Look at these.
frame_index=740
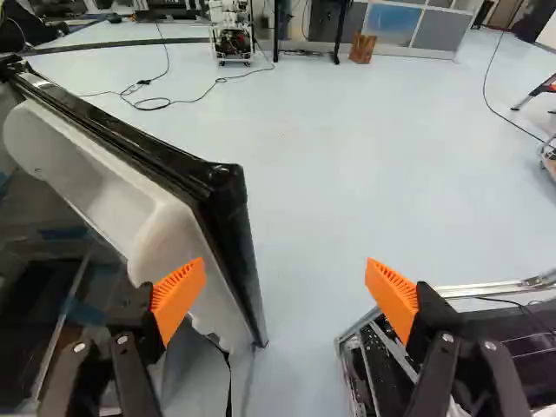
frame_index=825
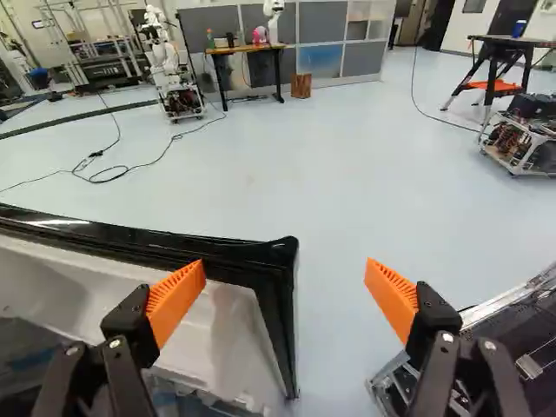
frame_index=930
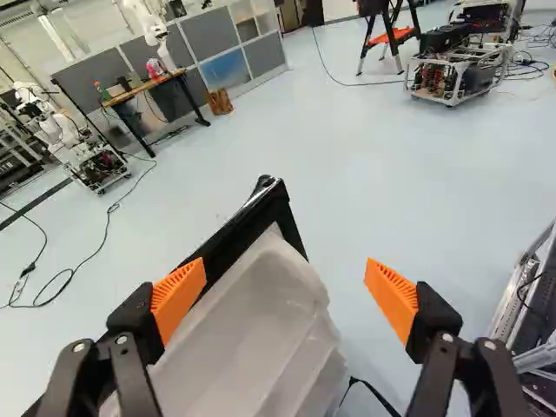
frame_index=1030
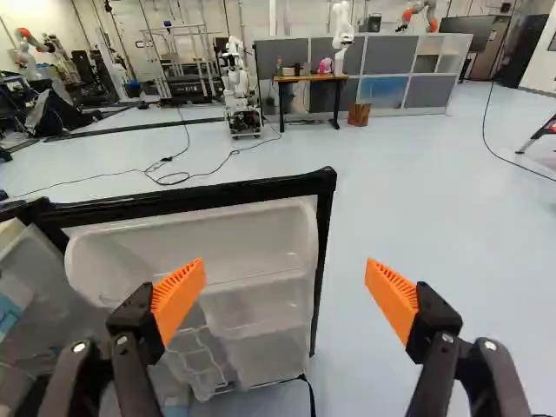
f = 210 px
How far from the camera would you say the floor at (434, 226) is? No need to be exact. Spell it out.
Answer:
one hundred forty-four centimetres
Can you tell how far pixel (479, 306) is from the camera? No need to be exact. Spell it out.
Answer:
ninety-nine centimetres
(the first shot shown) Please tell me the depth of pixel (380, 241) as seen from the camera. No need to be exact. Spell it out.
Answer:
one hundred ten centimetres
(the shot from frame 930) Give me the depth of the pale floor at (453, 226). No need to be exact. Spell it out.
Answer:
one hundred two centimetres
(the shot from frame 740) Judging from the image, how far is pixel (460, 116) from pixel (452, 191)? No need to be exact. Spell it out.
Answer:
one hundred twenty-nine centimetres
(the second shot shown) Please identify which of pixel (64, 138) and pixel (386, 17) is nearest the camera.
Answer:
pixel (64, 138)
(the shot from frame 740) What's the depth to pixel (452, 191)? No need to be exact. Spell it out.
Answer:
one hundred thirty-nine centimetres
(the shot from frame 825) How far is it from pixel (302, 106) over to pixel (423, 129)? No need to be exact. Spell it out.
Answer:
one hundred sixty-one centimetres
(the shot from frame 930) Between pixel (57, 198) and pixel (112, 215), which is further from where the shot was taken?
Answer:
pixel (57, 198)
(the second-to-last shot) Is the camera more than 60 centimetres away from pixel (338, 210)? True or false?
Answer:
true
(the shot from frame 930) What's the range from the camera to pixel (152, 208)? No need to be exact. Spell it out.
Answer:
one hundred eighty-six centimetres
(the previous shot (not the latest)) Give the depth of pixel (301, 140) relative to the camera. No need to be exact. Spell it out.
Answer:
two hundred one centimetres
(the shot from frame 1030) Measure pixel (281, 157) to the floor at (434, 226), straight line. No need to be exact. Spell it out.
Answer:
one hundred sixty-seven centimetres
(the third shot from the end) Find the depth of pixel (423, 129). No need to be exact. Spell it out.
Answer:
two hundred thirty-one centimetres
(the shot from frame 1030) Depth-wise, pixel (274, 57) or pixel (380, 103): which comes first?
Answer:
pixel (274, 57)
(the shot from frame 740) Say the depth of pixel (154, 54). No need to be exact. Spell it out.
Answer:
two hundred eighty-eight centimetres
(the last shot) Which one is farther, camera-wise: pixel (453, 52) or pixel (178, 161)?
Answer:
pixel (453, 52)
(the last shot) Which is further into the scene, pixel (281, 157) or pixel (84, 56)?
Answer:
pixel (84, 56)
